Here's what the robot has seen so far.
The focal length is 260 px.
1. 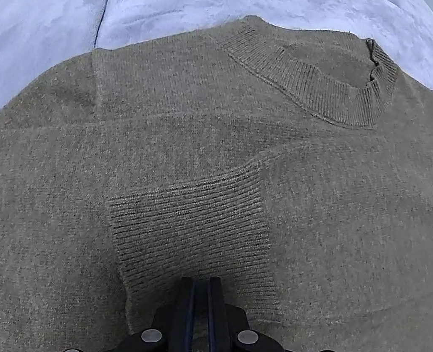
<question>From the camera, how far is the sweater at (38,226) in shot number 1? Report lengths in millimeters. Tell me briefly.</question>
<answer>103 mm from the camera.</answer>
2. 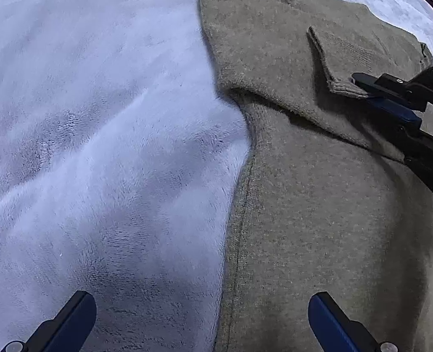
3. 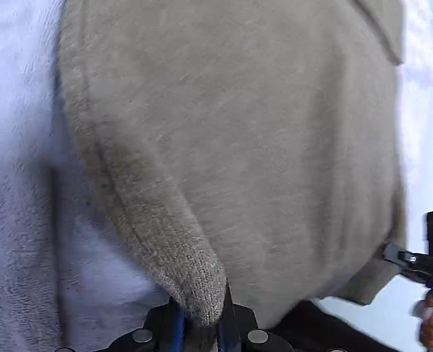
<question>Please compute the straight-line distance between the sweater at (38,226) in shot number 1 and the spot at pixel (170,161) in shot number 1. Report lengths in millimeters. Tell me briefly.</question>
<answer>I'd say 74 mm.</answer>
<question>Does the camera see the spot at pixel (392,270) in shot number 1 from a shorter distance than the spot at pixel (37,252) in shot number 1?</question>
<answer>no</answer>
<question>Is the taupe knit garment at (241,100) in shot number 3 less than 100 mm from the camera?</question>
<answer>no</answer>
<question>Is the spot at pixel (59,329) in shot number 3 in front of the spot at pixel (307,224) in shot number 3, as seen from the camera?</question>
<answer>yes</answer>
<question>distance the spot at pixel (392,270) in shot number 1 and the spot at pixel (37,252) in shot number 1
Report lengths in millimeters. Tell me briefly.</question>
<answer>Roughly 219 mm in a straight line.</answer>
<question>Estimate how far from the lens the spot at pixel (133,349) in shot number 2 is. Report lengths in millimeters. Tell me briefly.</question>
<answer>Roughly 131 mm from the viewpoint.</answer>
